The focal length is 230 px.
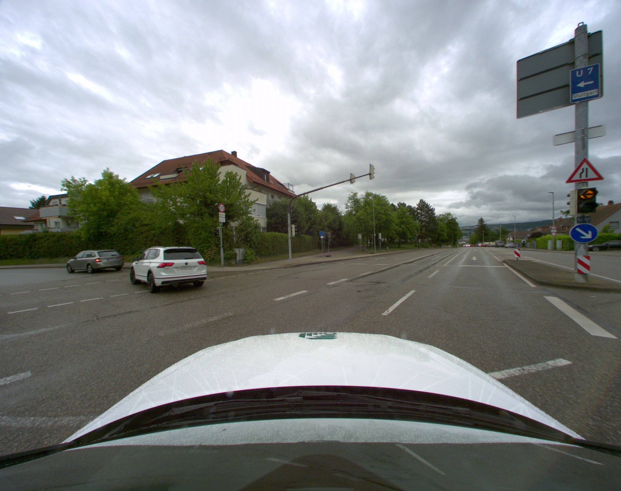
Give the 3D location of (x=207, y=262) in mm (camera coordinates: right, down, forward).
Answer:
(-4134, 704, 8907)

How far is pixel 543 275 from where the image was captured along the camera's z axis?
8.91m

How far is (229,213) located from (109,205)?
14257 millimetres

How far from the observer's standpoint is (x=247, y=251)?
17896 millimetres

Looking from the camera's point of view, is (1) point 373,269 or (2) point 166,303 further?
(1) point 373,269

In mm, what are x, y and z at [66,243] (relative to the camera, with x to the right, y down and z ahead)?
(-26389, -24, 24646)

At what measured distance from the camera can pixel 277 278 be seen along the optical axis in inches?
436

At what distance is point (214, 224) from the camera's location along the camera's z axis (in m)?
17.1

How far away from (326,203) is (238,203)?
3222 centimetres

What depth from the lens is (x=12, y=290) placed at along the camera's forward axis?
919cm

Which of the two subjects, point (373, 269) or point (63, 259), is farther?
point (63, 259)

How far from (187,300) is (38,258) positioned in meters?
33.3

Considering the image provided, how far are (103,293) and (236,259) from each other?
911 cm

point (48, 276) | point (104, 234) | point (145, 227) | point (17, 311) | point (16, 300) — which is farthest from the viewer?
point (104, 234)

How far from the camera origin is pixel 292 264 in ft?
58.7

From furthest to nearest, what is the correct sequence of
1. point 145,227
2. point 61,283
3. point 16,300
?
point 145,227, point 61,283, point 16,300

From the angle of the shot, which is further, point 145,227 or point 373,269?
point 145,227

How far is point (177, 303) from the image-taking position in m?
6.58

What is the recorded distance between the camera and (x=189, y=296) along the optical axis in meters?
7.67

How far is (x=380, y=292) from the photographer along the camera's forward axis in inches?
284

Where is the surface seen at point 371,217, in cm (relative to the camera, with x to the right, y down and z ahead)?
(991, -462, 4086)

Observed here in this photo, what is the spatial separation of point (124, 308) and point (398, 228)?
153ft

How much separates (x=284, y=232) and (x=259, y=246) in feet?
22.4
